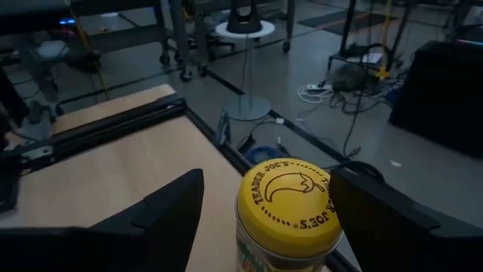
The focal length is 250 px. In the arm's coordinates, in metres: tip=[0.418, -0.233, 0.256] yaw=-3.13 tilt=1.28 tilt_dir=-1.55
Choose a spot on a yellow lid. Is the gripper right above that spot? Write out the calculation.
Yellow lid: pixel (287, 198)
Going straight down, the gripper lands at: (267, 192)
Error right in the image ~ 0.009 m
Error up in the image ~ -0.003 m
Image right, in the arm's axes = (cos(yaw), sin(yaw)) = (cos(-3.13), sin(-3.13)) = (-1.000, -0.012)
Image up, in the arm's axes = (-sin(yaw), cos(yaw)) = (0.012, -1.000)
Move = error right * image right + error up * image up = 0.009 * (-1.000, -0.012) + (-0.003) * (0.012, -1.000) = (-0.009, 0.003) m
New position = tip + move = (0.418, -0.233) + (-0.009, 0.003) = (0.409, -0.230) m
Length of the move = sqrt((-0.009)**2 + 0.003**2) = 0.009 m
Lined up (within 0.02 m)? 0.009 < 0.02, so yes
